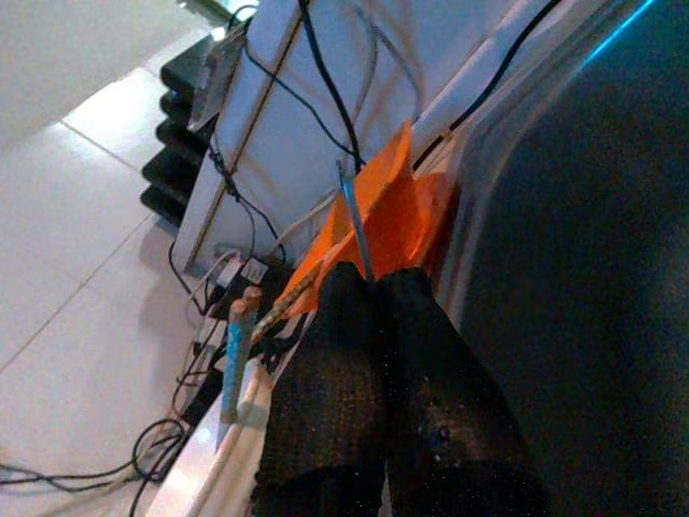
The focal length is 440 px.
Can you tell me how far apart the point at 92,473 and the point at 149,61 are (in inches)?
35.30

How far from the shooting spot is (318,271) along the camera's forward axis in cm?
29.6

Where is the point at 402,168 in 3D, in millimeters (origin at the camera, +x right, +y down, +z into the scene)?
(41, -60, 304)

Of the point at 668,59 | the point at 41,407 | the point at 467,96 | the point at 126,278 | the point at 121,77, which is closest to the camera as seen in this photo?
the point at 668,59

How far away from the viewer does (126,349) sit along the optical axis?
2.518 ft

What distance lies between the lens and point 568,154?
0.984 ft

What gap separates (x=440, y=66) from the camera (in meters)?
0.410

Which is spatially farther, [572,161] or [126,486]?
[126,486]

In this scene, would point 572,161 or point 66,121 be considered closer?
point 572,161

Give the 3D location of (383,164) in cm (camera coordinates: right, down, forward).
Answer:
(3.5, -7.9, 38.3)

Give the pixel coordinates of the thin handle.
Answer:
(353, 222)

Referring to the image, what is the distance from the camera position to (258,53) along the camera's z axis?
1.477 feet

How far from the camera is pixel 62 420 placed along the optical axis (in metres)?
0.685

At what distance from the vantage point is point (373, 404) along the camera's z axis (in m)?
0.060

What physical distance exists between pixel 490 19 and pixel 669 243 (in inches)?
9.08

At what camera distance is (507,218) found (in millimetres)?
292

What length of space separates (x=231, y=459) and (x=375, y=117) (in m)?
0.361

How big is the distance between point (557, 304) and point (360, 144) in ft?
0.952
